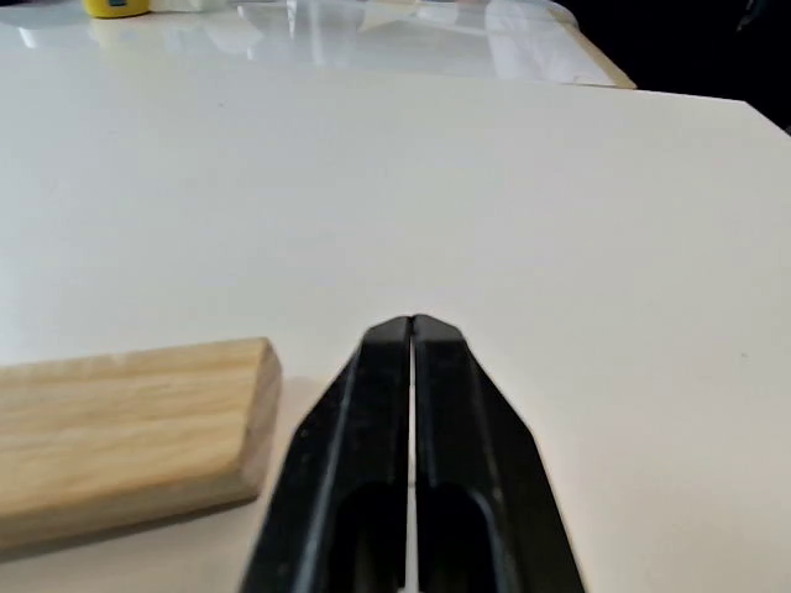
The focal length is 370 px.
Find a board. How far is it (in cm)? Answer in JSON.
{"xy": [136, 437], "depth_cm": 8.7}
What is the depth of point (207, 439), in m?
0.088
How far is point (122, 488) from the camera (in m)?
0.080
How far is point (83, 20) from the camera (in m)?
0.394
